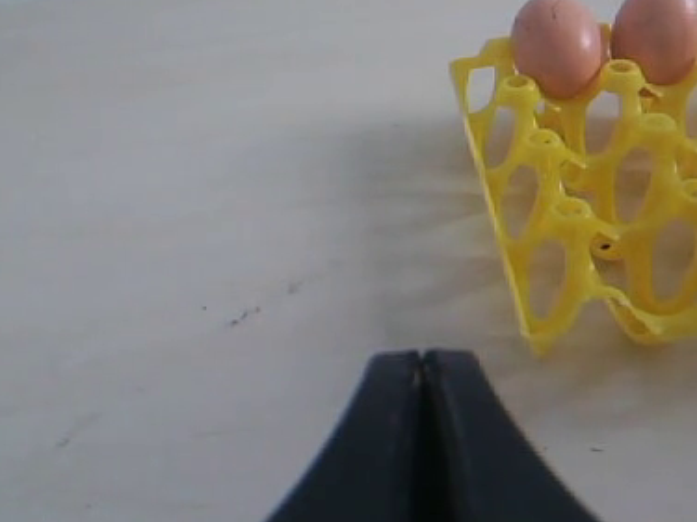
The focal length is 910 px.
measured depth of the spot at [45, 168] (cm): 48.0
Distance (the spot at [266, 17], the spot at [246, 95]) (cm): 10.2
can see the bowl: No.
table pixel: [101, 236]
